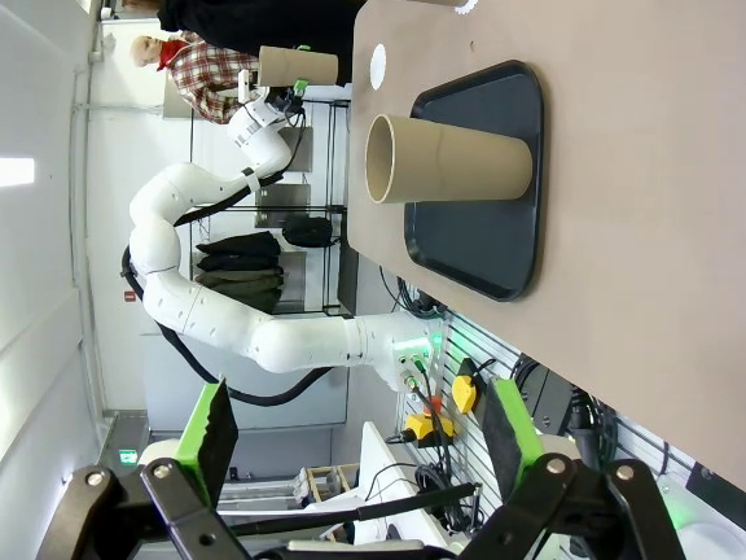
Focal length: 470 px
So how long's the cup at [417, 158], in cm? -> 17 centimetres
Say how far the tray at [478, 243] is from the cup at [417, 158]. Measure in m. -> 0.20 metres
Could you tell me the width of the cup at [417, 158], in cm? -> 7 centimetres
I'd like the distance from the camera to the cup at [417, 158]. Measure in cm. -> 41 centimetres
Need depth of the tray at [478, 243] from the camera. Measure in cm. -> 56 centimetres
